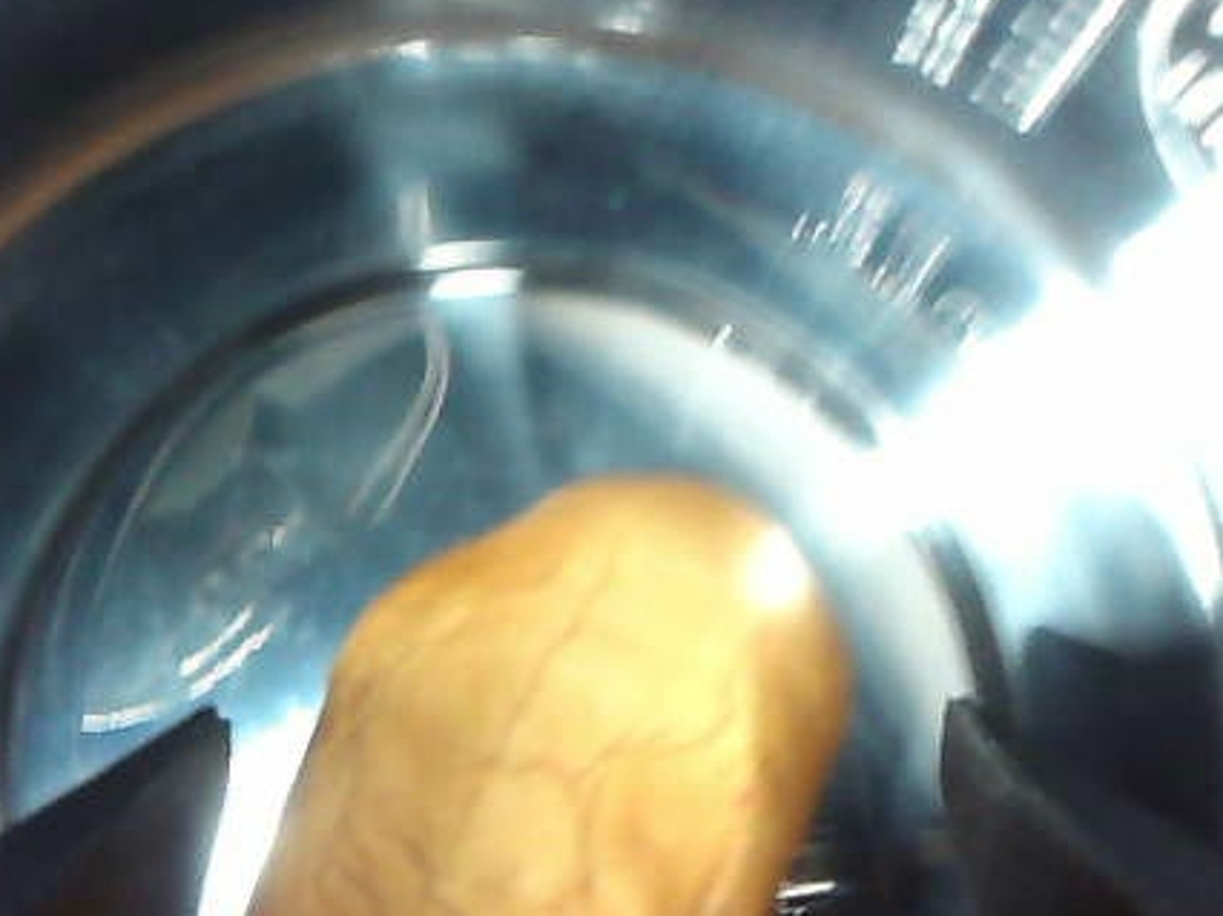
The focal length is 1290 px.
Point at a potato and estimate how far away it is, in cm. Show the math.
Position in the image: (552, 805)
Edges: (308, 763), (770, 910)
Size in the image = sqrt((770 - 308)^2 + (910 - 763)^2) = 485 px
Actual size ≈ 4.2 cm
Distance from the camera = focal length * actual size / size in the image = 1290 * 4.2 / 485 = 11.2 cm
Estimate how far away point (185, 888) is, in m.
0.11
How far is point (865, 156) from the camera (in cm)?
15.5
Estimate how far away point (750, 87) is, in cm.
15.5
